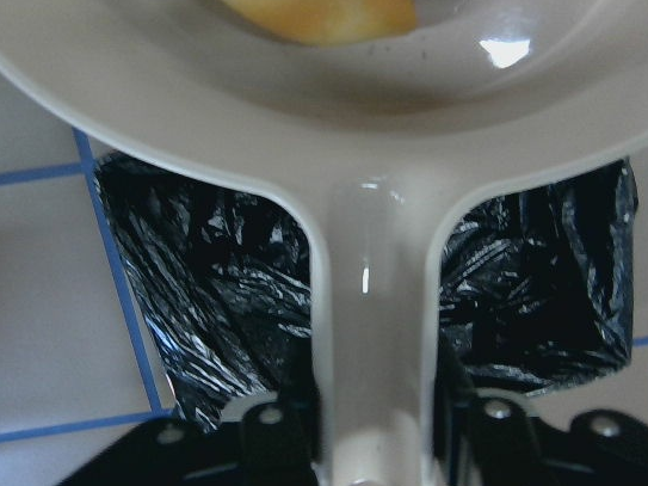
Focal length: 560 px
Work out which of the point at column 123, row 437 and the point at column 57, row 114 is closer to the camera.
the point at column 123, row 437
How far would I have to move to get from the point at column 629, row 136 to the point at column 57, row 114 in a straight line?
~14.1 cm
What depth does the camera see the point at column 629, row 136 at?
~13.7 cm
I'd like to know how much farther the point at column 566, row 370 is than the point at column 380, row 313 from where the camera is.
~31.2 cm
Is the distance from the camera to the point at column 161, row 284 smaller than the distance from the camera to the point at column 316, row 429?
no
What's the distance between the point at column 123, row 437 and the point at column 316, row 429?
~5.3 cm
